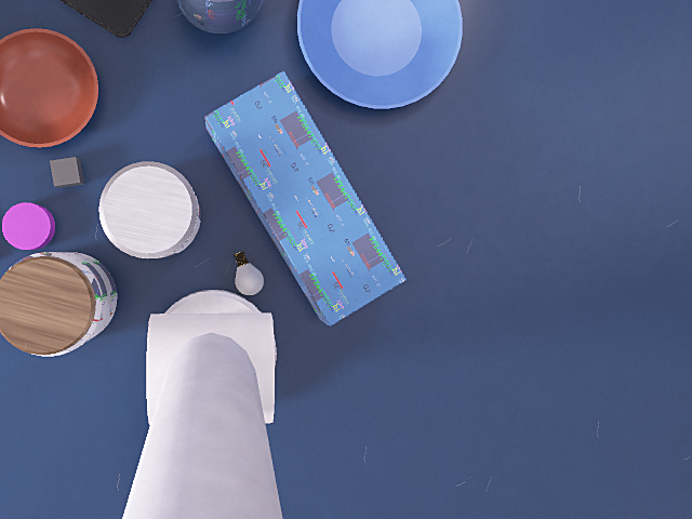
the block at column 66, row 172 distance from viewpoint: 71.8 centimetres
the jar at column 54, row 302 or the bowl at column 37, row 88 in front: the jar
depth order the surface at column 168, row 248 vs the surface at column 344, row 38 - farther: the surface at column 344, row 38
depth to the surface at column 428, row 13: 77.6 centimetres
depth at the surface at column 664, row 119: 81.8 centimetres
